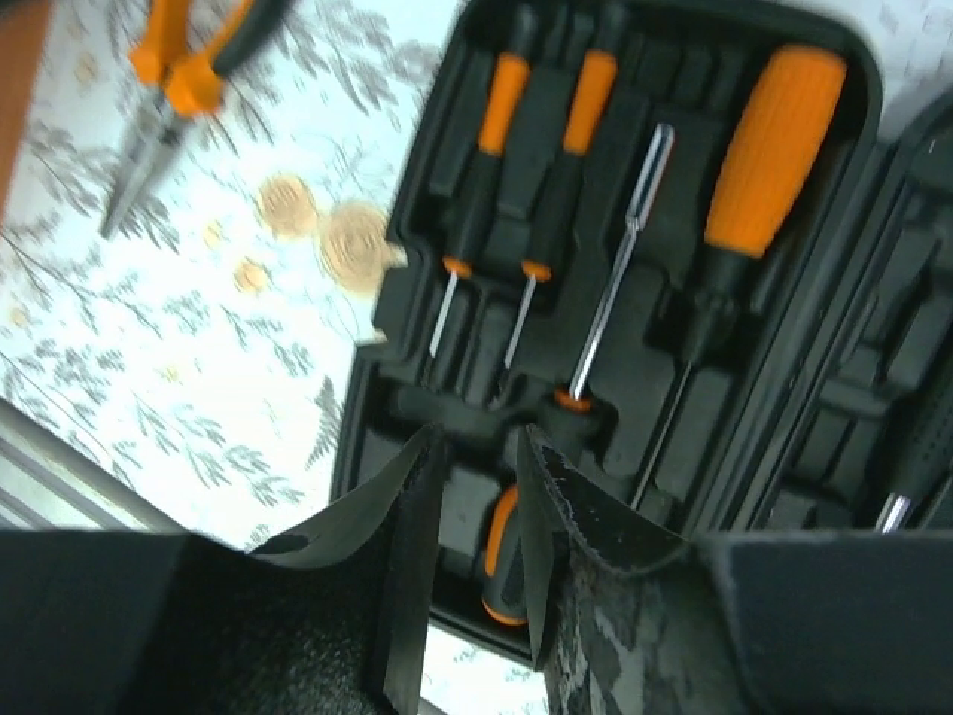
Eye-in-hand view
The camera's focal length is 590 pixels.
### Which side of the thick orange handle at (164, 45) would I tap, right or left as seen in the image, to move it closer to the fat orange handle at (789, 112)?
left

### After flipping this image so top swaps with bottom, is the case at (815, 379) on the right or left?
right

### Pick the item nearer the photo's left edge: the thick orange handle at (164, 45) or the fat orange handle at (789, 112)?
the thick orange handle

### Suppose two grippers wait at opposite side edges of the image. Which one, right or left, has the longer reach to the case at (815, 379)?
left

